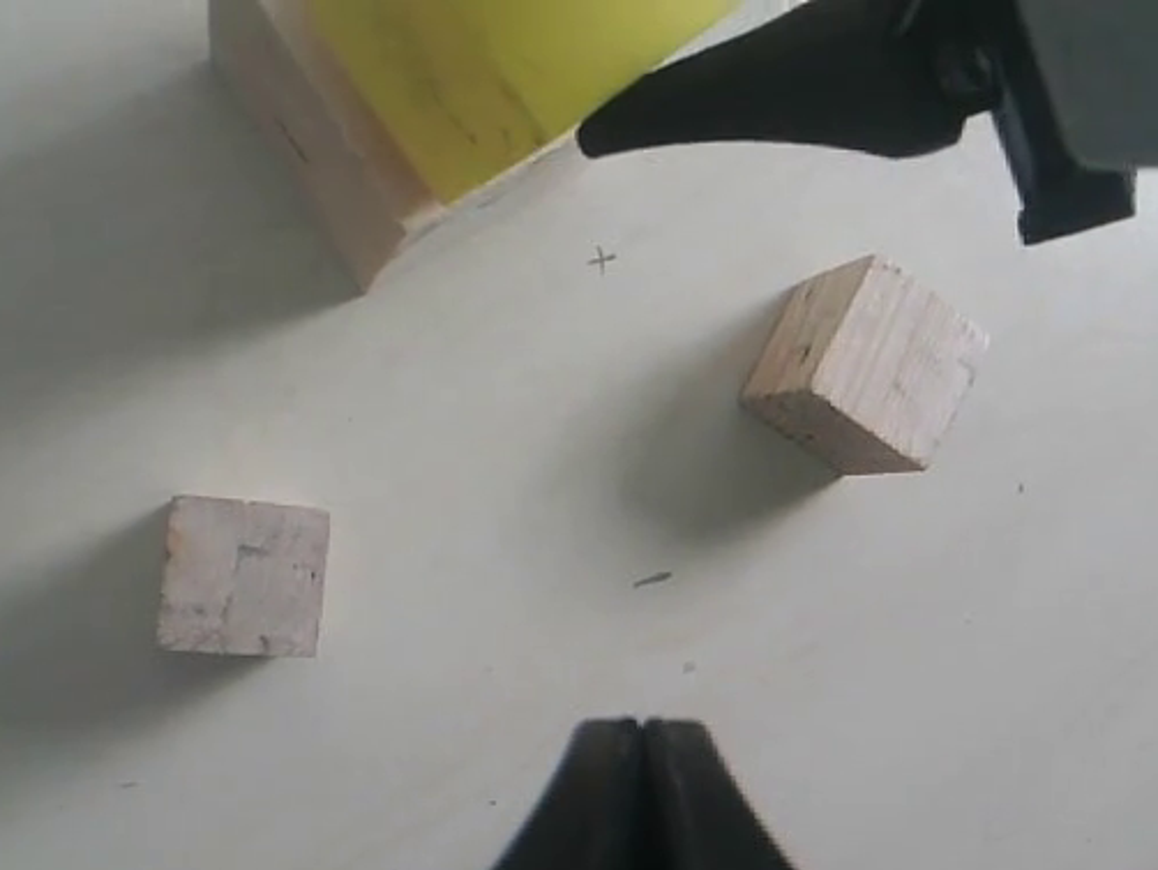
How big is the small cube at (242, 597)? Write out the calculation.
Real size: about 3.9 cm
Endpoints: (237, 655), (251, 503)
Apparent size = sqrt((251 - 237)^2 + (655 - 503)^2) = 153 px
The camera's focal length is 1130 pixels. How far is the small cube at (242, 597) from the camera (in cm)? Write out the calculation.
Distance from the camera = focal length * real size / apparent size = 1130 * 3.9 / 153 = 28.8 cm
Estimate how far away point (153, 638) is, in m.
0.32
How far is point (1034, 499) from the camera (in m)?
0.42
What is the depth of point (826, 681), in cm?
39.4
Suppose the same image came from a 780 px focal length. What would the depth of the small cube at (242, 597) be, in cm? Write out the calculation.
Distance from the camera = focal length * real size / apparent size = 780 * 3.9 / 153 = 19.9 cm
